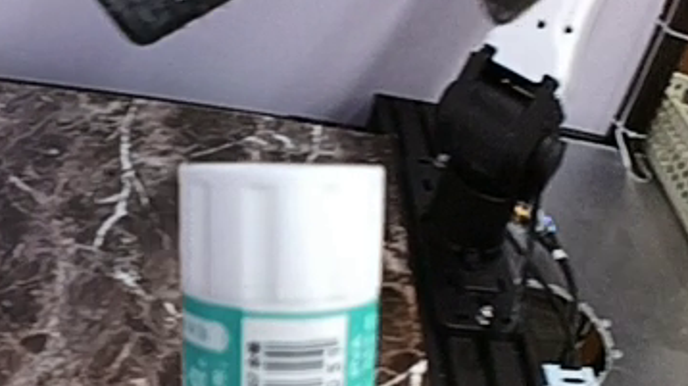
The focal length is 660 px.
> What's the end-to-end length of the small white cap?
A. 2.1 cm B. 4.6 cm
A
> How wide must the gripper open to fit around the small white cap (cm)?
1.4 cm
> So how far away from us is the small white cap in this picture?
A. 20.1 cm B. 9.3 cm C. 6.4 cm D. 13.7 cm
C
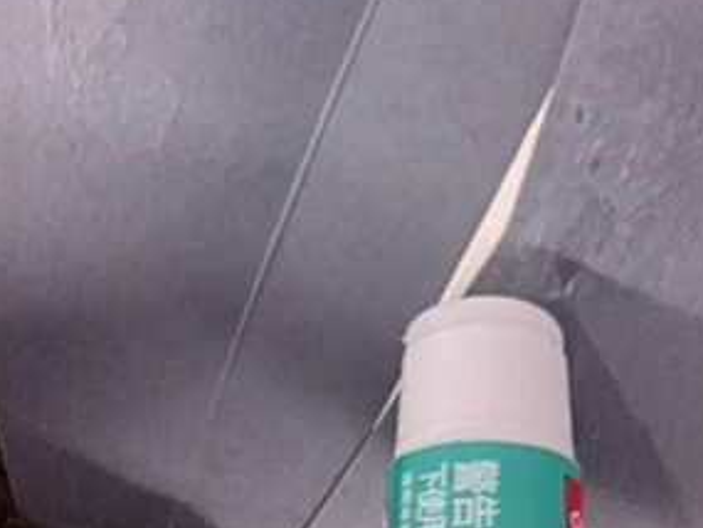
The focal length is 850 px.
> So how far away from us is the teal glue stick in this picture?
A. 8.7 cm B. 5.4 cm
A
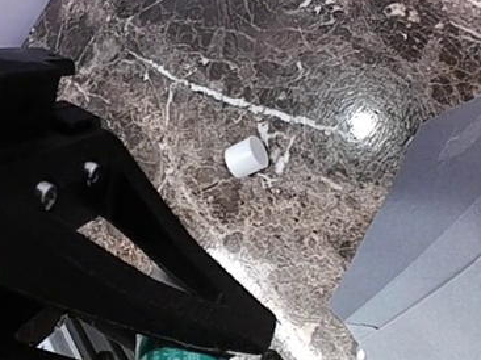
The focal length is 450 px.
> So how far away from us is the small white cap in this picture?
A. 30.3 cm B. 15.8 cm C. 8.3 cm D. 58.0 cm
A
